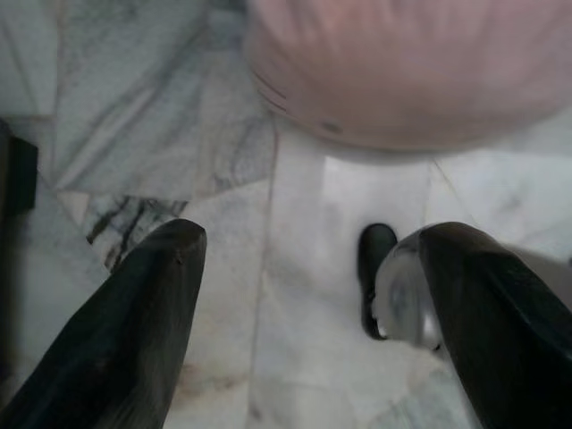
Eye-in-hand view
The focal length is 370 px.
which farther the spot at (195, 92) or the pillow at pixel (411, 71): the spot at (195, 92)
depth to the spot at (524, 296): 2.5 inches
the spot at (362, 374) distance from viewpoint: 24.6 inches
